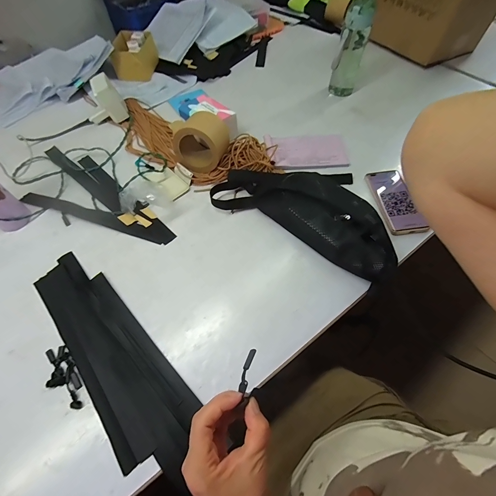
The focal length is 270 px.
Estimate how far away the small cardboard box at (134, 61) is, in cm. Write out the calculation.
Edge pixels: (130, 31), (130, 81)
Physical size ≈ 15.9 cm
Size in pixels = 81 - 31 = 50 px
Distance from the camera = focal length * physical size / size in pixels = 270 * 15.9 / 50 = 85.9 cm
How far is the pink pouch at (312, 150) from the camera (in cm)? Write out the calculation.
Edge pixels: (268, 151), (346, 150)
Physical size ≈ 19.2 cm
Size in pixels = sqrt((346 - 268)^2 + (151 - 150)^2) = 78 px
Distance from the camera = focal length * physical size / size in pixels = 270 * 19.2 / 78 = 66.5 cm
